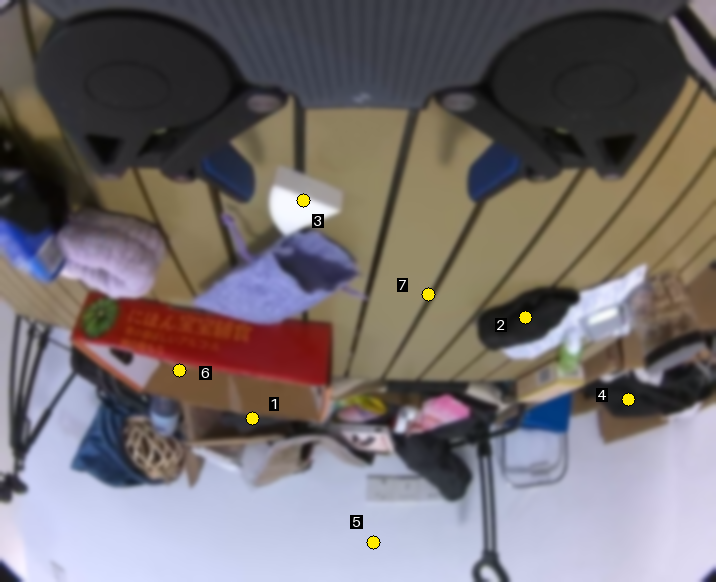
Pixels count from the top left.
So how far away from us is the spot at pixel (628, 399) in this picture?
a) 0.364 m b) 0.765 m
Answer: b) 0.765 m
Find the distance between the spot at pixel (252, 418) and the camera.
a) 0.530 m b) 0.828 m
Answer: a) 0.530 m
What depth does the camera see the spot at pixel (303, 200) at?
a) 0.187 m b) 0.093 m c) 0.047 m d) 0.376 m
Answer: a) 0.187 m
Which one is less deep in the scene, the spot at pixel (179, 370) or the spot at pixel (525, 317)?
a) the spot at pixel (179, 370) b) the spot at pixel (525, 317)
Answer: b) the spot at pixel (525, 317)
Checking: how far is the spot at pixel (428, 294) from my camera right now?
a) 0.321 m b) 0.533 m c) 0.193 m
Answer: a) 0.321 m
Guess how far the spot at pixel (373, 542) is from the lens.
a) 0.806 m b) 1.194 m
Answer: a) 0.806 m
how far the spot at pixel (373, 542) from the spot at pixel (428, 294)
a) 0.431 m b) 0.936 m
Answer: b) 0.936 m
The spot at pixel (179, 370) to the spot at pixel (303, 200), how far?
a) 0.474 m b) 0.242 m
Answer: a) 0.474 m
